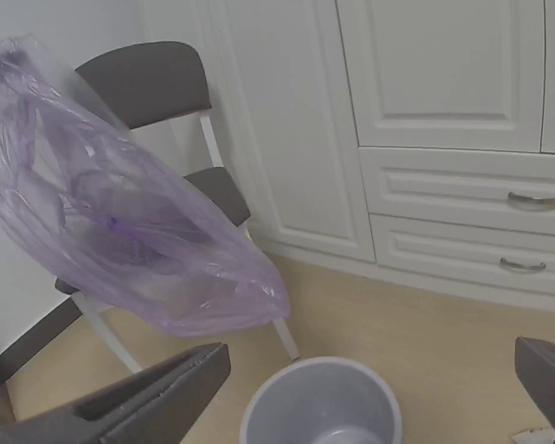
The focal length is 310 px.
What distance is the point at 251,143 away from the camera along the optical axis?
3.022 feet

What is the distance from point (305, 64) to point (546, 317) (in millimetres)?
880

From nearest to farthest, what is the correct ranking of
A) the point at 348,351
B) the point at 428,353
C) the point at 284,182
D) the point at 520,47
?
the point at 520,47 < the point at 428,353 < the point at 348,351 < the point at 284,182

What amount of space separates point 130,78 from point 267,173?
1.532 ft

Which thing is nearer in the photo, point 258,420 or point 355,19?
point 258,420

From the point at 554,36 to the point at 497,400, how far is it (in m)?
0.72

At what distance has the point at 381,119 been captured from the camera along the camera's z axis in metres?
0.61

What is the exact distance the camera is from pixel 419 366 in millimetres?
627

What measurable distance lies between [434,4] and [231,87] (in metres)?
0.59

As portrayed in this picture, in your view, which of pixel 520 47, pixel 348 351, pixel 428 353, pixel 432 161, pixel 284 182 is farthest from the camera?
pixel 284 182

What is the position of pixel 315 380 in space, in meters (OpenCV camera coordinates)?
(0.053, 0.266, 0.488)

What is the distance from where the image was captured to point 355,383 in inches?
18.05

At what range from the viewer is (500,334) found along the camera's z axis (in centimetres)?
59.7

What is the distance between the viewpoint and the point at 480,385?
52.6cm

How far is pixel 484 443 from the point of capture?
0.43 metres

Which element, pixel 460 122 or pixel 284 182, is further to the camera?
pixel 284 182

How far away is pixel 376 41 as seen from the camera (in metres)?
0.53

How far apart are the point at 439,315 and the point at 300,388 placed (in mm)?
452

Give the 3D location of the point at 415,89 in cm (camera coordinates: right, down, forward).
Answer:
(26.3, -26.3, 52.4)

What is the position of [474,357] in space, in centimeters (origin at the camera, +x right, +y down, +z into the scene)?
(43.6, 33.1, 58.3)

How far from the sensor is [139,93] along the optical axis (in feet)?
2.44

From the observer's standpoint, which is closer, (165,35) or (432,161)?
(432,161)

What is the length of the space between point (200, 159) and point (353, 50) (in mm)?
732
